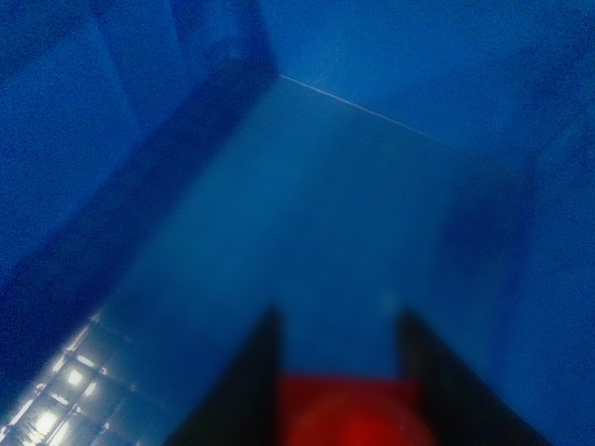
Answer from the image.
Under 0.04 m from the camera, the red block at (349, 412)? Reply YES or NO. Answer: NO
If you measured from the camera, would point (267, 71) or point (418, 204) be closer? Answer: Point (418, 204)
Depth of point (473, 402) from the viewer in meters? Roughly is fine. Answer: ~0.07 m
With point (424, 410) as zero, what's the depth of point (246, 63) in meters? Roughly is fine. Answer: ~0.29 m
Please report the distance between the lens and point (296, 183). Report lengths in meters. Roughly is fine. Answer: ~0.32 m
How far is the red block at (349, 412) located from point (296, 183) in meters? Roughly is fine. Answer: ~0.26 m
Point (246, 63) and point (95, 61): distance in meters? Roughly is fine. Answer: ~0.16 m
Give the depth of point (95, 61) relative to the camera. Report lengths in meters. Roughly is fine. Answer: ~0.24 m
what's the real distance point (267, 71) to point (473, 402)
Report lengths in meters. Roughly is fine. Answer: ~0.37 m
